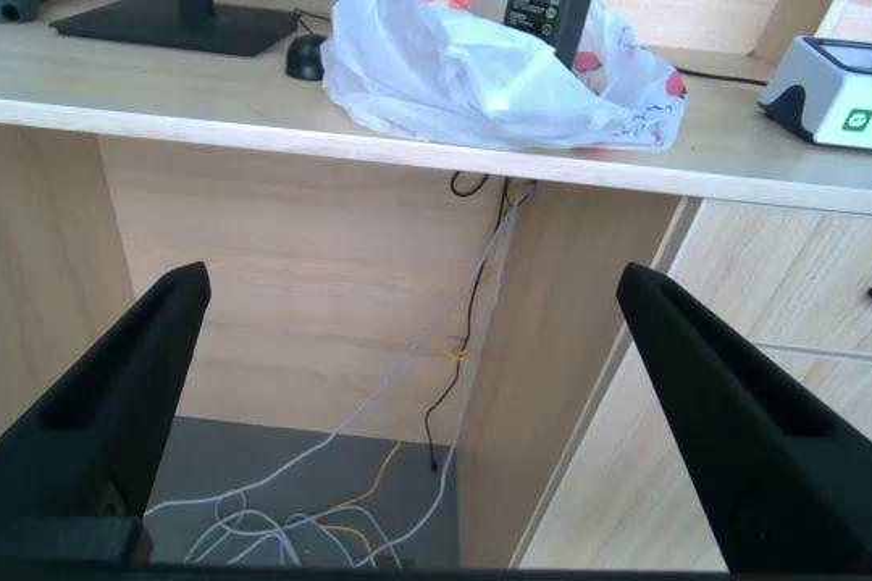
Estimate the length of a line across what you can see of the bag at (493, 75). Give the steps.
Real size ≈ 30.1 cm
Edges: (325, 75), (679, 75)
Apparent size = 679 − 325 = 354 px
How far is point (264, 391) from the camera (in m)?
1.222
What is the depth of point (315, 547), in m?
1.089
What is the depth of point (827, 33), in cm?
65.5
